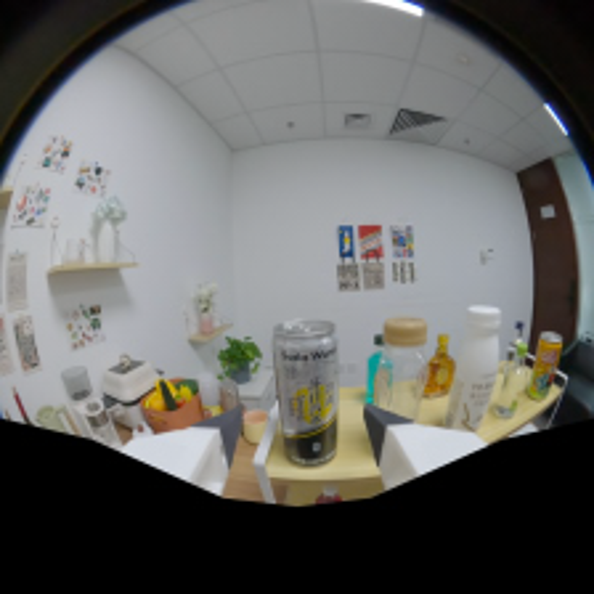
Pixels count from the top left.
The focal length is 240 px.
Checking the point at (247, 239) against the wooden lid seen at (404, 332), the farther from the camera turns out to be the point at (247, 239).
The amber bottle seen at (438, 372) and the white bottle seen at (481, 356) are 0.127 m apart.
Of the amber bottle seen at (438, 372) and the light wooden table seen at (348, 457), the one nearer the lens is the light wooden table.
The direct distance between the potted plant seen at (239, 356) and the fruit bowl seen at (165, 401) works out to 0.830 m.
Looking at the fruit bowl seen at (165, 401) and the potted plant seen at (239, 356), the one further back is the potted plant.
From the camera's viewpoint, the farther of the white bottle seen at (481, 356) and the small cup seen at (255, 425) is the small cup.
In this image, the depth of the tall silver drink can seen at (306, 391) is roughly 0.170 m.
